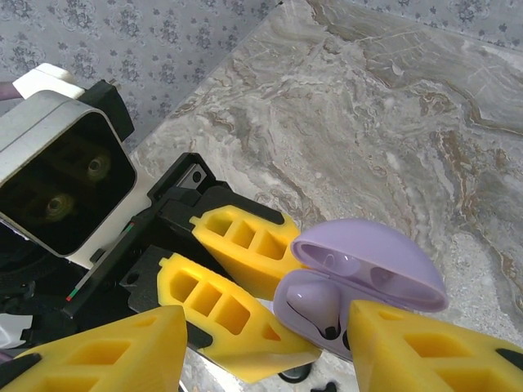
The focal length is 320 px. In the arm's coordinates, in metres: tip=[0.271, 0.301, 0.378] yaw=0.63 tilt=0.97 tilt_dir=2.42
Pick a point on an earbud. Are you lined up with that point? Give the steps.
Earbud: at (315, 306)
Spot straight below the gripper: (274, 320)
Offset right in the image ≈ 0.013 m
Offset up in the image ≈ 0.003 m
Image right, in the arm's axes = (cos(yaw), sin(yaw)) = (cos(0.63), sin(0.63)) = (0.808, 0.589)
Image up, in the arm's axes = (-sin(yaw), cos(yaw)) = (-0.589, 0.808)
Move = offset right × image right + offset up × image up = 0.013 × (0.808, 0.589) + 0.003 × (-0.589, 0.808) = (0.009, 0.010) m
Goal = tip + move = (0.271, 0.301) + (0.009, 0.010) = (0.280, 0.311) m
Distance to move = √(0.009² + 0.010²) = 0.013 m
Lined up (within 0.02 m)? 0.013 < 0.02, so yes
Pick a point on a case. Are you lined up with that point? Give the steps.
Case: at (372, 261)
Spot straight below the gripper: (274, 320)
Offset right in the image ≈ 0.032 m
Offset up in the image ≈ 0.013 m
Image right, in the arm's axes = (cos(yaw), sin(yaw)) = (cos(0.63), sin(0.63)) = (0.808, 0.589)
Image up, in the arm's axes = (-sin(yaw), cos(yaw)) = (-0.589, 0.808)
Move = offset right × image right + offset up × image up = 0.032 × (0.808, 0.589) + 0.013 × (-0.589, 0.808) = (0.018, 0.029) m
Goal = tip + move = (0.271, 0.301) + (0.018, 0.029) = (0.289, 0.330) m
Distance to move = √(0.018² + 0.029²) = 0.034 m
Lined up (within 0.02 m)? 0.034 ≥ 0.02, so no
